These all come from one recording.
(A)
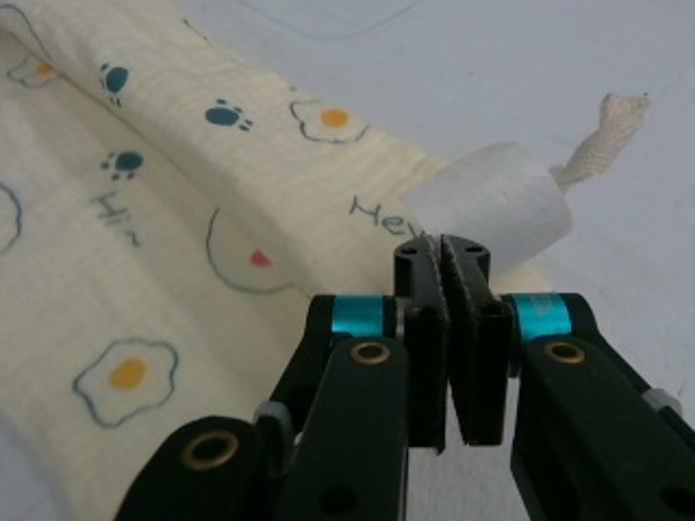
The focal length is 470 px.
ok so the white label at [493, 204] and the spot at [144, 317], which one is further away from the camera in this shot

The spot at [144, 317].

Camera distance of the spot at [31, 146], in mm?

205 mm.

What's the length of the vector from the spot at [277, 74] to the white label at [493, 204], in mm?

145 mm.

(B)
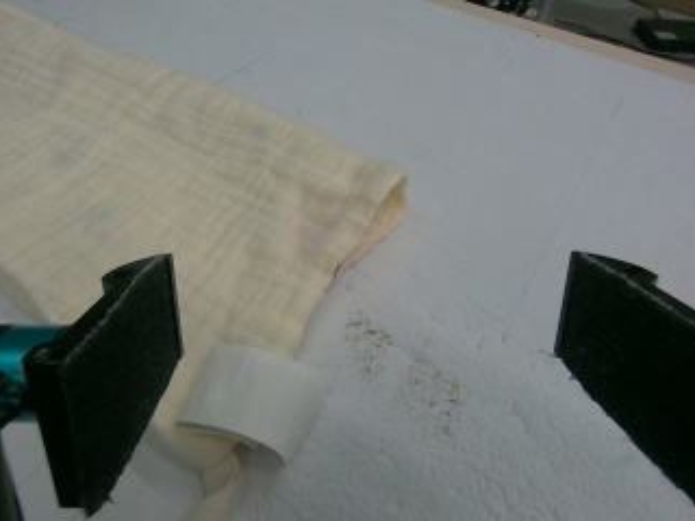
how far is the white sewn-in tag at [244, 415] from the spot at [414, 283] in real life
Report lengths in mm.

87 mm.

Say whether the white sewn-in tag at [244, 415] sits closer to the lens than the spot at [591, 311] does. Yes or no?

No.

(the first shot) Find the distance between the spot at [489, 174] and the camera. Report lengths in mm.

127 mm.

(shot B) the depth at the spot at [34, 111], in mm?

250 mm.

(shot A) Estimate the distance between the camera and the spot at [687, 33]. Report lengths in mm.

237 mm.

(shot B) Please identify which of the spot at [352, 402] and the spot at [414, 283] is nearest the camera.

The spot at [352, 402].

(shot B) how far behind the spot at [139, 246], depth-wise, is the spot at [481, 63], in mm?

123 mm.

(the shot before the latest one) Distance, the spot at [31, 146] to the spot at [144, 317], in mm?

103 mm.

